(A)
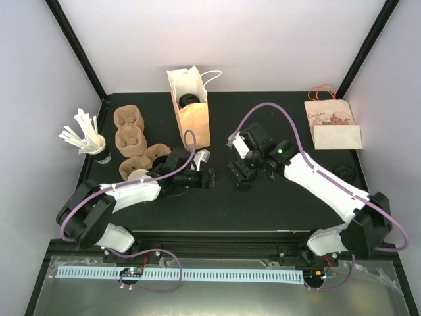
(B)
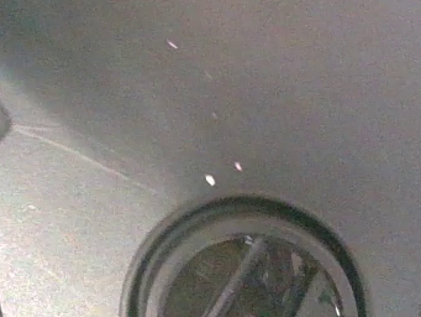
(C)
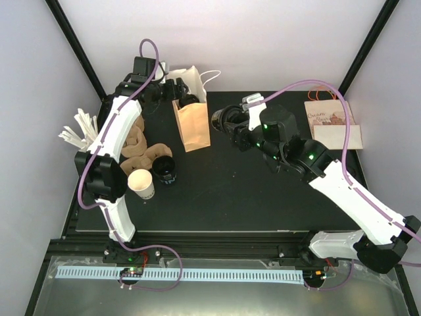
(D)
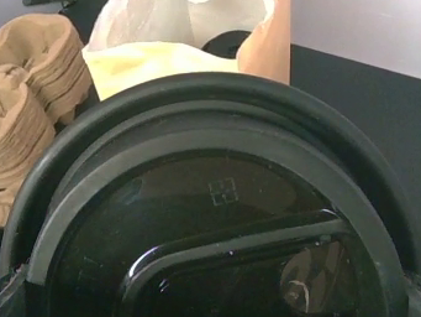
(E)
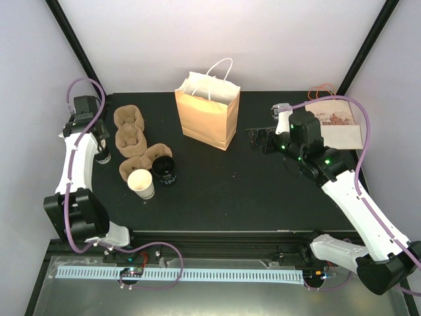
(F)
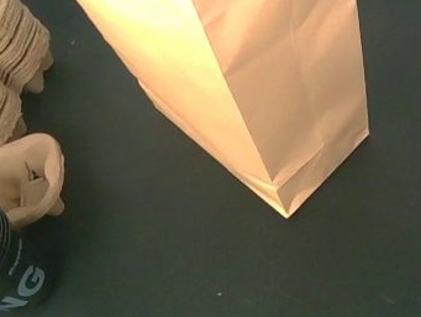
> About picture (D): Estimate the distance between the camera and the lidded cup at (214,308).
9.2 cm.
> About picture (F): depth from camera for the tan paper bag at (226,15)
24.7 cm.
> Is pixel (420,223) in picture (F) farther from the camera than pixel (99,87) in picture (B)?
Yes.
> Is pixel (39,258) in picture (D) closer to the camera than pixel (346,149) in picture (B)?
Yes.
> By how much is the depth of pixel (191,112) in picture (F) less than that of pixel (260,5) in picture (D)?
10.2 cm.
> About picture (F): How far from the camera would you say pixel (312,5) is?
28.6 cm.
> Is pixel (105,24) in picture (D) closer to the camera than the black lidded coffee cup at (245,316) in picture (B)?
No.
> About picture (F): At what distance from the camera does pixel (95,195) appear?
52.3 cm.
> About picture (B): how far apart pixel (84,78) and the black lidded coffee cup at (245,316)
16.7 cm.
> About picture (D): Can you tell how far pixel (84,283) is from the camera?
8.9 cm.
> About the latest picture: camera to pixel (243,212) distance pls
45.4 cm.
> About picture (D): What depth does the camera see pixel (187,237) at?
9.0 cm.
